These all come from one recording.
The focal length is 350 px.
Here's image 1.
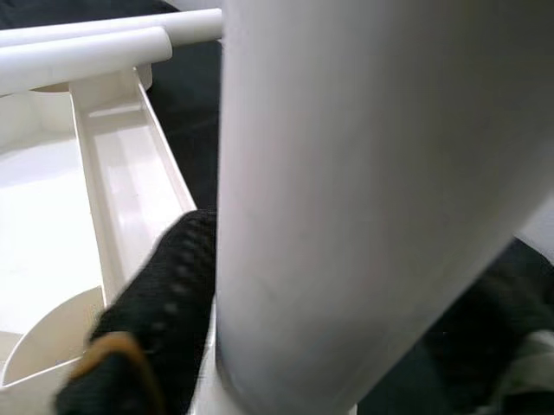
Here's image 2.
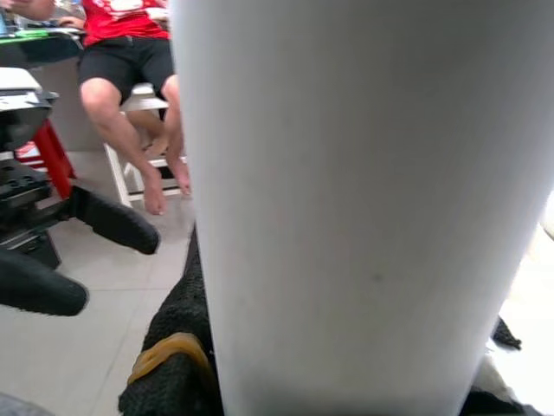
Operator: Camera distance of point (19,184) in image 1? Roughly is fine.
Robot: 9 inches
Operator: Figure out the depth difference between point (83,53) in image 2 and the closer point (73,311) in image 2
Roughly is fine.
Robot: 35 inches
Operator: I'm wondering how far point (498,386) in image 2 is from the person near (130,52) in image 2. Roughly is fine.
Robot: 50 inches
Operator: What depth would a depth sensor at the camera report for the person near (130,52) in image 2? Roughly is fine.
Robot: 43 inches
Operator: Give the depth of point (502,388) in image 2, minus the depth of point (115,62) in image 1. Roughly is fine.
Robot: -7 inches
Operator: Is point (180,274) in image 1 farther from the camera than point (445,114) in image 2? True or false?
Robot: True
